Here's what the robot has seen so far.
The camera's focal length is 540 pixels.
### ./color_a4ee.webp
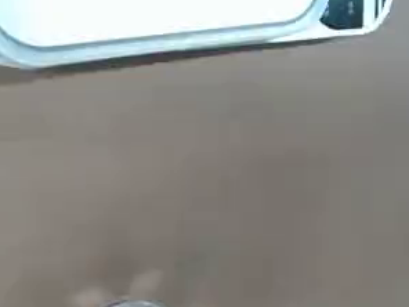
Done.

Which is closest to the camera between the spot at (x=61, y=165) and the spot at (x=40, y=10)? The spot at (x=40, y=10)
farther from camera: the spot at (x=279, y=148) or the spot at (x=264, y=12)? The spot at (x=279, y=148)
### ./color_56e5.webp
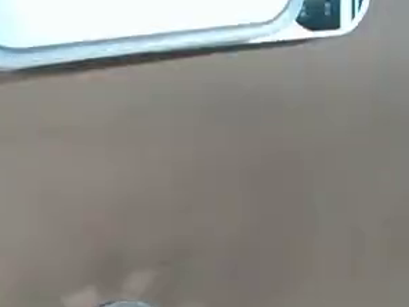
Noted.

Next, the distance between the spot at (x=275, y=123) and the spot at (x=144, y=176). Roughly 7.7 centimetres
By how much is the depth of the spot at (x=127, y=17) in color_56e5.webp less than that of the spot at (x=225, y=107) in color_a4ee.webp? 5.7 centimetres
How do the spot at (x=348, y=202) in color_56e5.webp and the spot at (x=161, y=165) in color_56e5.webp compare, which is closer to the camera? The spot at (x=161, y=165) in color_56e5.webp
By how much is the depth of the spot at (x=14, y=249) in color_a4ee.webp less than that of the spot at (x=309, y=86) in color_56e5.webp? 6.7 centimetres
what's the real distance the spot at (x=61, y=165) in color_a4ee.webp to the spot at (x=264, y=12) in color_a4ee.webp Roughly 10.7 centimetres
